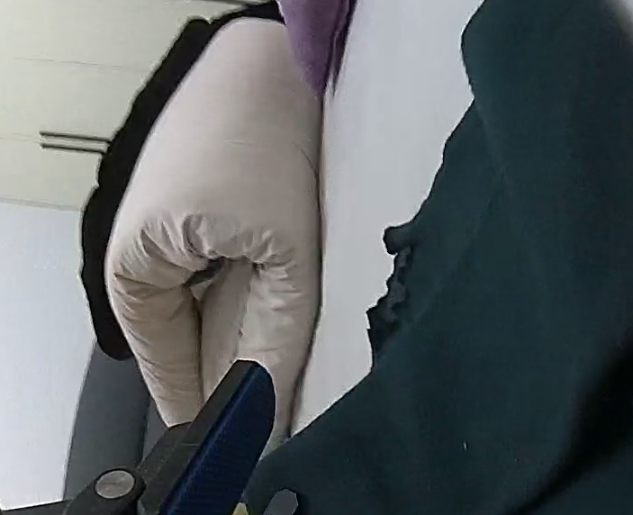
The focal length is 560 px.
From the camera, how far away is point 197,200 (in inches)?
30.45

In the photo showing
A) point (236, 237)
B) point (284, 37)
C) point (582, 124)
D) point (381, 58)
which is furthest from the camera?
point (284, 37)

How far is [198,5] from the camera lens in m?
2.084

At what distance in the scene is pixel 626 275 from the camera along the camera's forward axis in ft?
0.374

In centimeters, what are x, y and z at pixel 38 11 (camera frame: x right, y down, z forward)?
(-126.7, -99.6, 200.1)

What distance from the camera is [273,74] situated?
1.027m

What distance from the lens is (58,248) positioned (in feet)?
7.989

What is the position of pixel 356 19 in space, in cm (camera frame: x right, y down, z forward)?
(4.6, -34.8, 76.0)

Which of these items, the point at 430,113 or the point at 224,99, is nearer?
the point at 430,113

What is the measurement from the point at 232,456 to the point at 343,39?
848 mm

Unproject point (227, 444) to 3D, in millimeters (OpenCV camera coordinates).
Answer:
(-17, 32, 93)

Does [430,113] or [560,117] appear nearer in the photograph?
[560,117]

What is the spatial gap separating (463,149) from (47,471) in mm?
1903

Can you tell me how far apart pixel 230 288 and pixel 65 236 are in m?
1.872

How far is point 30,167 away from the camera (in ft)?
8.179

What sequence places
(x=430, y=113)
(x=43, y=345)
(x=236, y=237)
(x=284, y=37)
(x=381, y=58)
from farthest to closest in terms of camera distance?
(x=43, y=345) → (x=284, y=37) → (x=236, y=237) → (x=381, y=58) → (x=430, y=113)

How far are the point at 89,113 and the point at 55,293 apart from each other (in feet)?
2.640

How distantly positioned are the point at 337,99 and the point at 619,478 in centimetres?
77.2

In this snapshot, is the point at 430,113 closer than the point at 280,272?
Yes

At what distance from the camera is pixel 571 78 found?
0.148 m

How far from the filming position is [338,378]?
0.631m

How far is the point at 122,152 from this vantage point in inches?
42.51

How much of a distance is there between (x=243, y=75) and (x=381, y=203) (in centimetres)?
66.0
